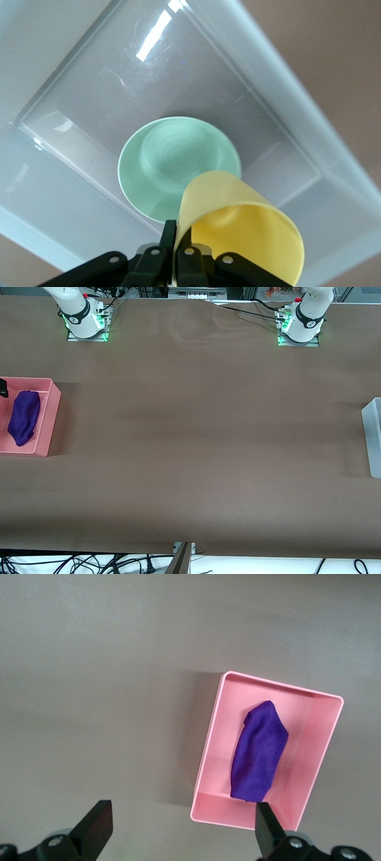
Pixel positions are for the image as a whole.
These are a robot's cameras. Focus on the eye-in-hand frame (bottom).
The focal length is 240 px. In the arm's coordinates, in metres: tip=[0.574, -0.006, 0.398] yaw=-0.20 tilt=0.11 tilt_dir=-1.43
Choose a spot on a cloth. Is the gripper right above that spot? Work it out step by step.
Cloth: at (259, 751)
Where the gripper would land: (189, 705)
Offset right in the picture ≈ 0.159 m
Offset up in the picture ≈ -0.106 m
Picture right, in the arm's axes = (cos(yaw), sin(yaw)) = (cos(-0.20), sin(-0.20)) = (0.980, -0.199)
Picture up, in the arm's axes = (-sin(yaw), cos(yaw)) = (0.199, 0.980)
Move = offset right × picture right + offset up × picture up = 0.159 × (0.980, -0.199) + (-0.106) × (0.199, 0.980) = (0.135, -0.136) m
Target = tip + move = (0.574, -0.006) + (0.135, -0.136) = (0.709, -0.142) m
Distance to move = √(0.135² + (-0.136)²) = 0.192 m
Lined up (within 0.02 m)? 0.192 ≥ 0.02, so no
